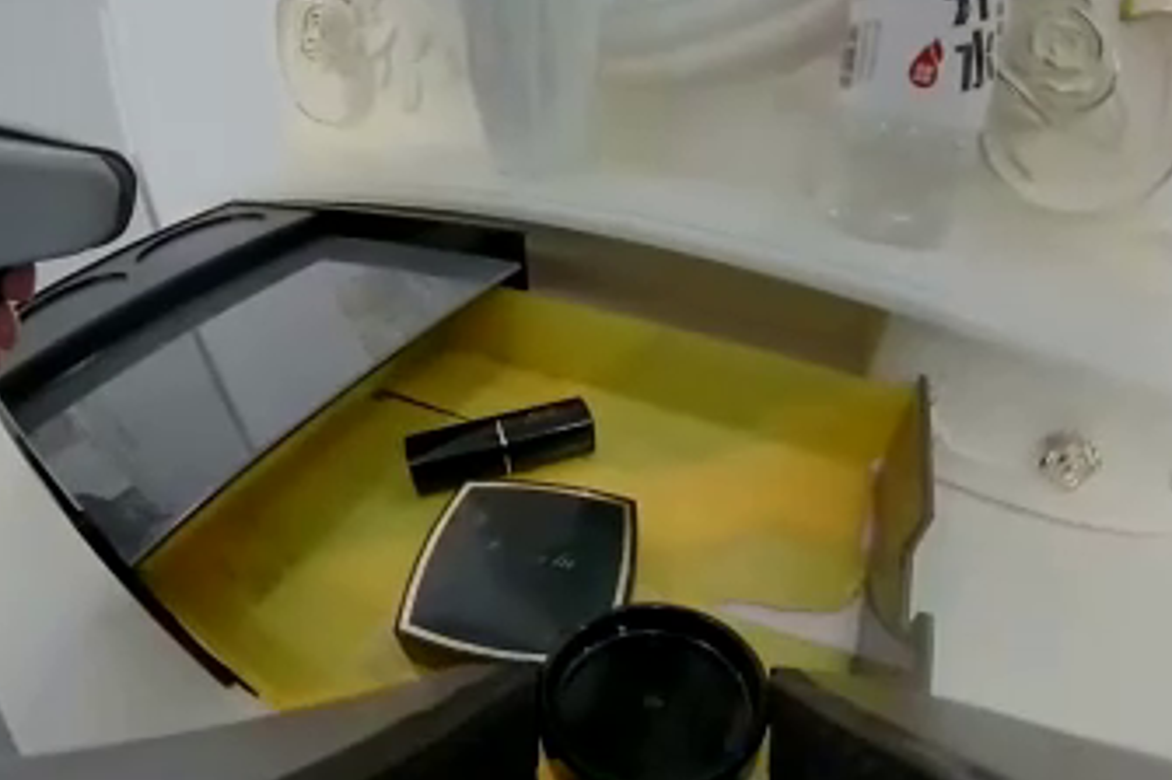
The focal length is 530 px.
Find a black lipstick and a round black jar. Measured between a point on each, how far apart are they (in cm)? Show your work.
Black lipstick: pixel (502, 435), depth ~ 20.0 cm
Round black jar: pixel (652, 708), depth ~ 9.8 cm
Difference across the image ~ 7.8 cm
Depth difference = 20.0 - 9.8 = 10.2 cm
Distance = sqrt(difference across the image**2 + depth difference**2) = sqrt(7.8**2 + 10.2**2) = 12.8 cm
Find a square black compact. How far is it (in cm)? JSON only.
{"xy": [519, 568], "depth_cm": 15.2}
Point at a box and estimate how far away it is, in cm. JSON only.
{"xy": [739, 424], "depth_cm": 23.7}
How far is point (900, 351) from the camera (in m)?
0.202
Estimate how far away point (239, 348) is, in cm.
18.0
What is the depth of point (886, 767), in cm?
6.3
